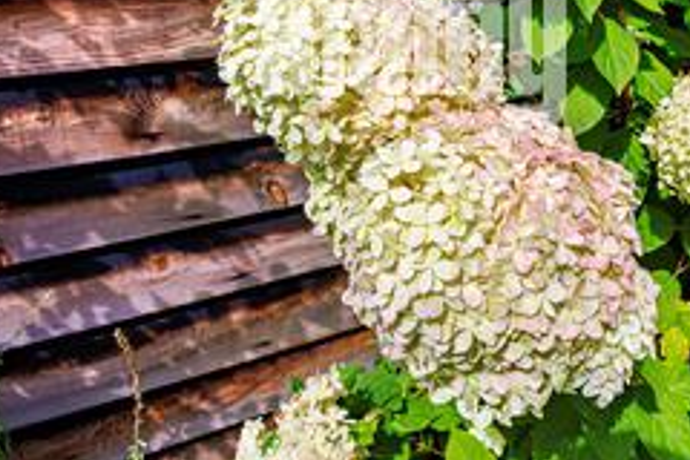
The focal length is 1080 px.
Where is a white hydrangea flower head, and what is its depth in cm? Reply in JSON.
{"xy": [495, 263], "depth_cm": 65.0}
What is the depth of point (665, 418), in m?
0.803
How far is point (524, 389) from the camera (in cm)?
67.0
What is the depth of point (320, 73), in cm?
70.3
